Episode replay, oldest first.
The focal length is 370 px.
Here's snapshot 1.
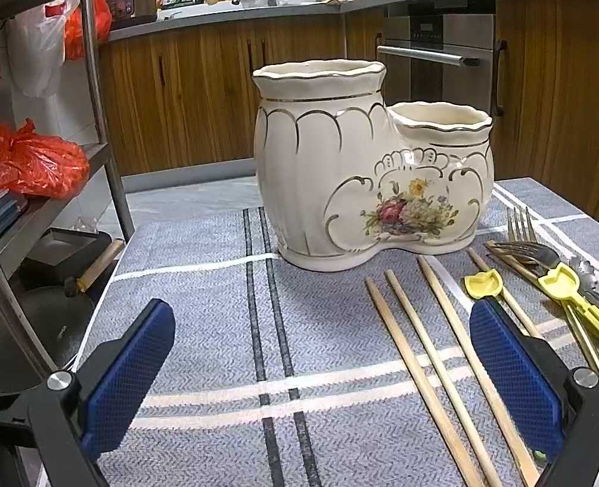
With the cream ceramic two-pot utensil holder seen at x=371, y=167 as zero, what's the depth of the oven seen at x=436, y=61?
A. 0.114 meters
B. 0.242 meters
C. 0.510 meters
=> C. 0.510 meters
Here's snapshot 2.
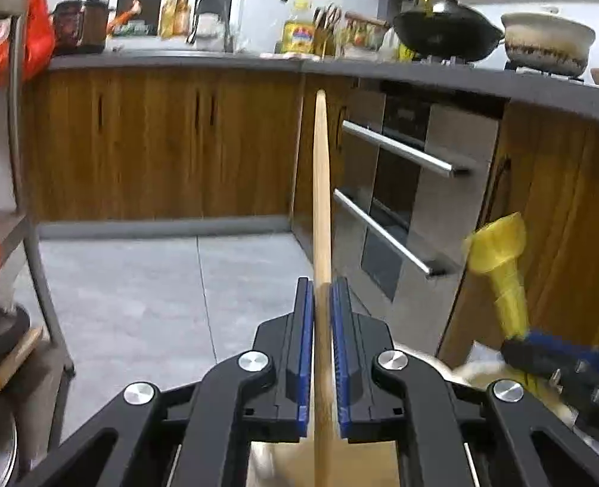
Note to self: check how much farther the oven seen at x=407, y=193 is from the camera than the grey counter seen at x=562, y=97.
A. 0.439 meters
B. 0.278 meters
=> A. 0.439 meters
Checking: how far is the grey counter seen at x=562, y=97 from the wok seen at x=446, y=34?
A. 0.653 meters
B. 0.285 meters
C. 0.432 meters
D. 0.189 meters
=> A. 0.653 meters
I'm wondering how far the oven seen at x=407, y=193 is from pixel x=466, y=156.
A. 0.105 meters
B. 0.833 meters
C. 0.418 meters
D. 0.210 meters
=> D. 0.210 meters
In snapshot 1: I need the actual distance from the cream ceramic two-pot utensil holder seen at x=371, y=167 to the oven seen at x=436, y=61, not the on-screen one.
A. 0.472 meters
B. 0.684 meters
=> B. 0.684 meters
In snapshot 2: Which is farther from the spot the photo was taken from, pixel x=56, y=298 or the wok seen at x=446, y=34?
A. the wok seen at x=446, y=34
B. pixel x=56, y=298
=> B. pixel x=56, y=298
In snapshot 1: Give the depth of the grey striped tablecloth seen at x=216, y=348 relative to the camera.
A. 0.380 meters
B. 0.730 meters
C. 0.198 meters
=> C. 0.198 meters
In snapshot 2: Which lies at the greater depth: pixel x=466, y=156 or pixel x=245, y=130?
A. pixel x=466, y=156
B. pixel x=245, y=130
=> B. pixel x=245, y=130
